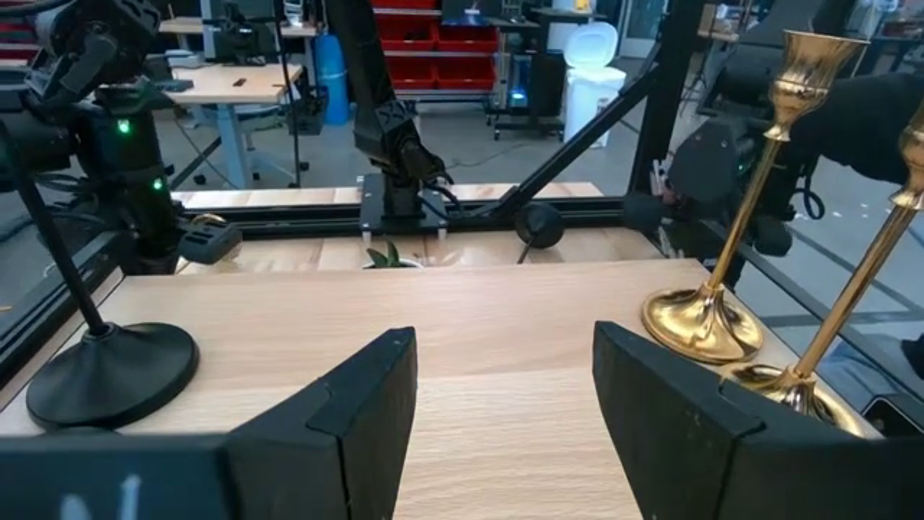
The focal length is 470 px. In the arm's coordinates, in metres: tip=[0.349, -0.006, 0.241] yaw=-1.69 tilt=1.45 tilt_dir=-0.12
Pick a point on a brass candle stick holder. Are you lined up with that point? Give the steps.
Brass candle stick holder: pixel (787, 384)
Going straight down, the gripper lands: below the image
Gap right in the image ≈ 0.136 m
Gap up in the image ≈ 0.075 m
Image right, in the arm's axes = (cos(yaw), sin(yaw)) = (cos(-1.69), sin(-1.69)) = (-0.119, -0.993)
Image up, in the arm's axes = (-sin(yaw), cos(yaw)) = (0.993, -0.119)
Move = gap right * image right + gap up * image up = 0.136 * (-0.119, -0.993) + 0.075 * (0.993, -0.119) = (0.058, -0.144) m
Target = tip + move = (0.349, -0.006) + (0.058, -0.144) = (0.407, -0.150) m
Length of the move = sqrt(0.058^2 + (-0.144)^2) = 0.155 m
Lined up (within 0.02 m)? 0.155 >= 0.02, so no
